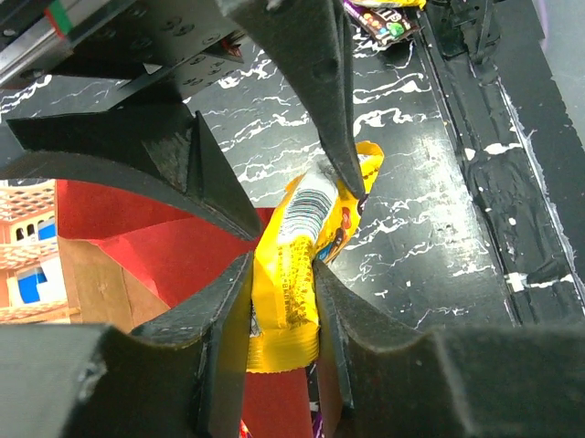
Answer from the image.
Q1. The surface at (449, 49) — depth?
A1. 45.3 centimeters

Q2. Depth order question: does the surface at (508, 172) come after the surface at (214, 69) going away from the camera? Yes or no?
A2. yes

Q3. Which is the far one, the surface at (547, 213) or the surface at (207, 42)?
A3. the surface at (547, 213)

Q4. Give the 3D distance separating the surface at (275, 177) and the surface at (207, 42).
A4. 37.5 centimeters

